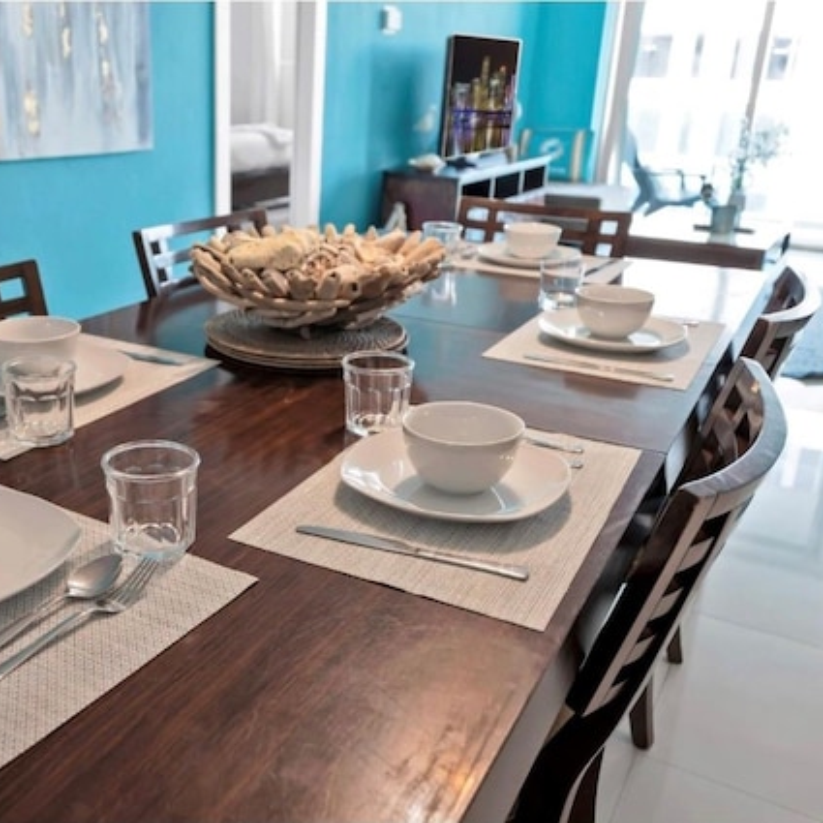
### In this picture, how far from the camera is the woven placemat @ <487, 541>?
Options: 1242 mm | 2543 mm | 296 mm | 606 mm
1242 mm

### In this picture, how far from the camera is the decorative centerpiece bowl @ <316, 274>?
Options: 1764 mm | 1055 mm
1764 mm

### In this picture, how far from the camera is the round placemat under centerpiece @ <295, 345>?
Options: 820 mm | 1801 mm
1801 mm

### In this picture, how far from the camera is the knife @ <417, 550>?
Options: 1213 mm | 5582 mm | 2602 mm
1213 mm

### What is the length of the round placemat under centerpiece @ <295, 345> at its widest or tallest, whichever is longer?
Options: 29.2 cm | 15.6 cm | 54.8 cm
29.2 cm

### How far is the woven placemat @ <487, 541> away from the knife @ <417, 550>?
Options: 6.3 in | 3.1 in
3.1 in

